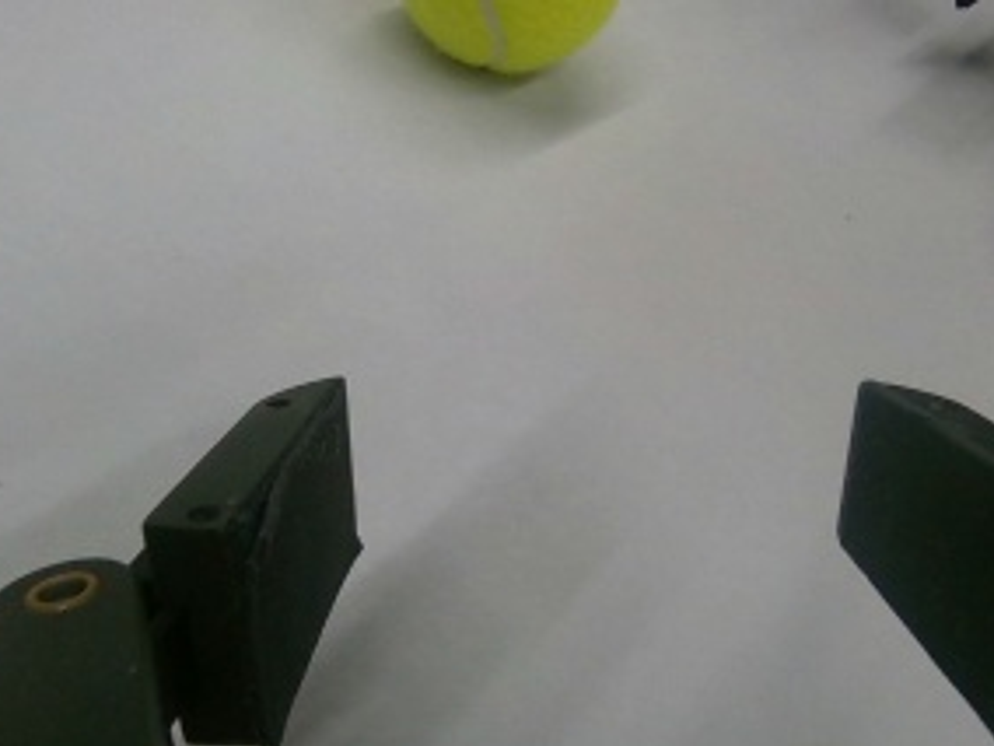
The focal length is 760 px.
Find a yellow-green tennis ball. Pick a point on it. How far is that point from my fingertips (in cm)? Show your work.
Where the fingertips would meet: pixel (589, 434), depth ~ 11.2 cm
Yellow-green tennis ball: pixel (509, 36), depth ~ 19.7 cm
Ahead = object depth - fingertip depth = 19.7 - 11.2 = 8.5 cm
Right of the fingertips ~ -1.3 cm
Down from the fingertips ~ -10.2 cm
Total distance = sqrt(ahead**2 + right**2 + down**2) = sqrt(8.5**2 + (-1.3)**2 + (-10.2)**2) = 13.3 cm
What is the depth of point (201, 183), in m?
0.173
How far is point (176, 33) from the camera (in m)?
0.199
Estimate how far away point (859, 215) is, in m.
0.240
